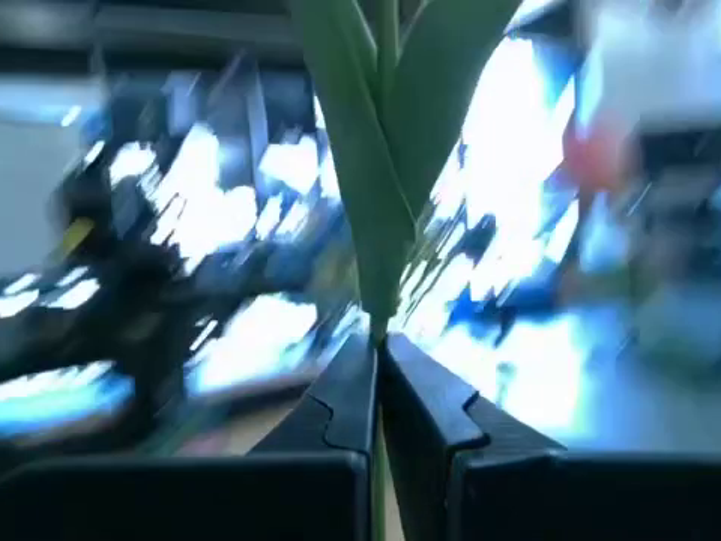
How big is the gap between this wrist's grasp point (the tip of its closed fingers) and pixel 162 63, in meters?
3.336

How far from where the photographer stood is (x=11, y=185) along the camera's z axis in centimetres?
247.4

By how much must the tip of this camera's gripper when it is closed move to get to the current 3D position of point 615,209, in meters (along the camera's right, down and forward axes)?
(1.584, -0.400, 3.009)

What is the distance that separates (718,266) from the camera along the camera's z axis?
110.48 inches

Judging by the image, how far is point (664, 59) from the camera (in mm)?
2823

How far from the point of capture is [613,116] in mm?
3021

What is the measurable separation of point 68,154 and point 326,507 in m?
3.131

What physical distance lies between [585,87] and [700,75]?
0.586 metres

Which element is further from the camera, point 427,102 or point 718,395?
point 718,395

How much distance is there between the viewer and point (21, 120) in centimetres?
251.9

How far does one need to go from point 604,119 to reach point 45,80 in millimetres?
3271

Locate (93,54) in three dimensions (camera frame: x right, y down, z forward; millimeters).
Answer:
(-1544, -1248, 2729)

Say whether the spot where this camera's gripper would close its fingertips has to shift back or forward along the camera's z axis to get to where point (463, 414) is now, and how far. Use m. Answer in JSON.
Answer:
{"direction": "back", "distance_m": 0.041}

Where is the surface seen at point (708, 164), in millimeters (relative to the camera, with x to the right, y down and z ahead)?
(1923, -587, 2776)

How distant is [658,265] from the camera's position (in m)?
3.029

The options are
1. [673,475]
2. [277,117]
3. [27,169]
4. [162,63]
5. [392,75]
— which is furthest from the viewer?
[277,117]

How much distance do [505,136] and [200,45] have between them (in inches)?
83.60

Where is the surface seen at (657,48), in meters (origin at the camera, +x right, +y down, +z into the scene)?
(1.682, -1.260, 2.835)

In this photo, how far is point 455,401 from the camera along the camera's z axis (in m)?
0.073

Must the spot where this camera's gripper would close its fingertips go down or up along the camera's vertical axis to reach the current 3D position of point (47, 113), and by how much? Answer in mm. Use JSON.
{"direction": "up", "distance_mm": 885}

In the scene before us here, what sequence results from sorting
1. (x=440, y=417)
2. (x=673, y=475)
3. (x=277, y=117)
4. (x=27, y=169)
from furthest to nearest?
1. (x=277, y=117)
2. (x=27, y=169)
3. (x=440, y=417)
4. (x=673, y=475)

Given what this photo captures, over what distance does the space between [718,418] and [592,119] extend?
1.811 meters

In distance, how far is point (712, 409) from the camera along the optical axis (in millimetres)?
2522

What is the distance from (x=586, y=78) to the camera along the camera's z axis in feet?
10.083

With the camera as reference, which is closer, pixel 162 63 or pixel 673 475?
pixel 673 475

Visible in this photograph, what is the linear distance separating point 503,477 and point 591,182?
3491 mm

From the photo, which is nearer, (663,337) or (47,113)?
(47,113)
